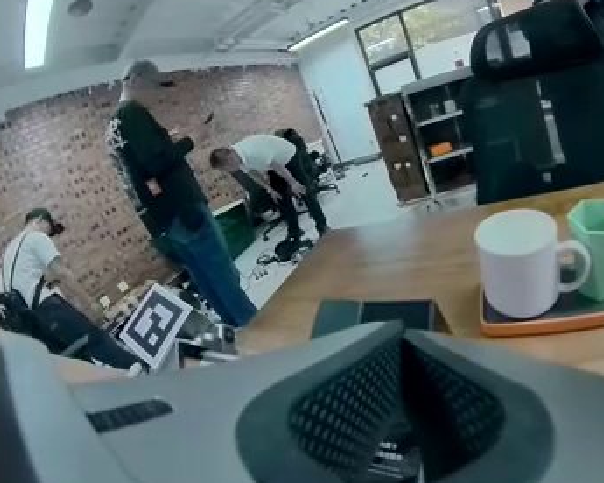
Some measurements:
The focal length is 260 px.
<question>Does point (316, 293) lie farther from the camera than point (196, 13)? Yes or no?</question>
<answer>No.</answer>
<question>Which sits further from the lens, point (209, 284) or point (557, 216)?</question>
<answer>Point (209, 284).</answer>
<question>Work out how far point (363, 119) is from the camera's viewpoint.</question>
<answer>Around 4.50 meters.</answer>
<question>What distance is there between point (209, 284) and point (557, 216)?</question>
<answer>Around 1.57 meters.</answer>
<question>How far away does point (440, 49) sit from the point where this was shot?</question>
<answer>Around 3.12 meters.</answer>
